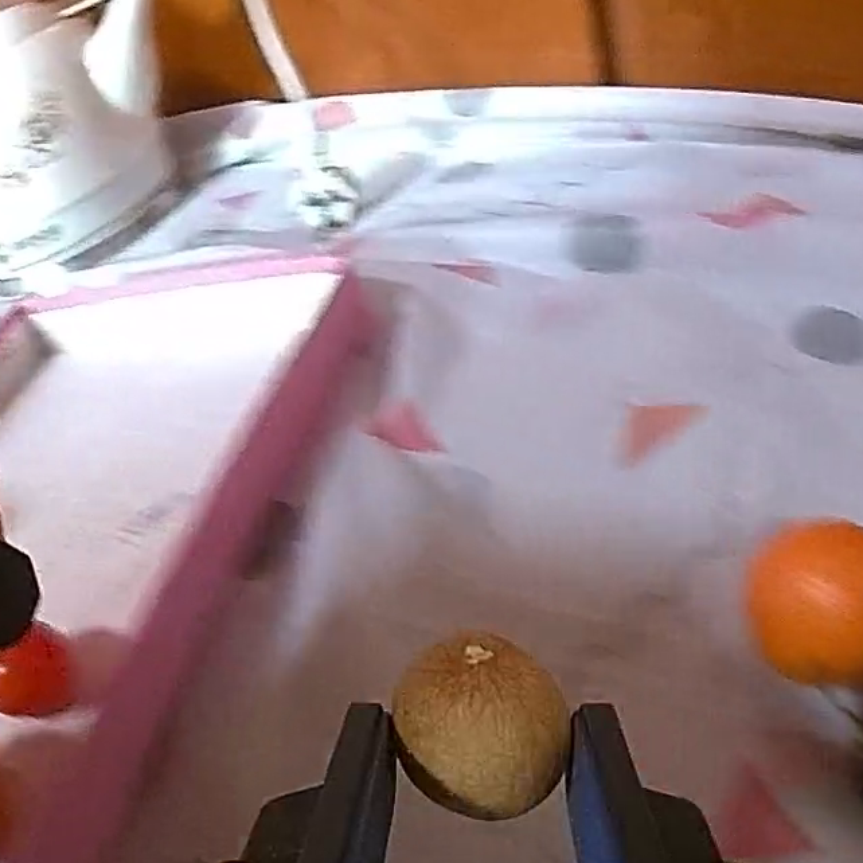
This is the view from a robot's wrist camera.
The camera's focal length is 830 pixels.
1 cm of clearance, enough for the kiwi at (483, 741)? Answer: no
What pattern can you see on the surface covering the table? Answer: Reddish triangles and grey dots
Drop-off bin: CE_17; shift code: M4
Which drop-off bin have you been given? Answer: The drop-off bin is CE_17.
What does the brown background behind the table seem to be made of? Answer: Wood
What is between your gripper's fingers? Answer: A round brown fruit, likely a kiwi
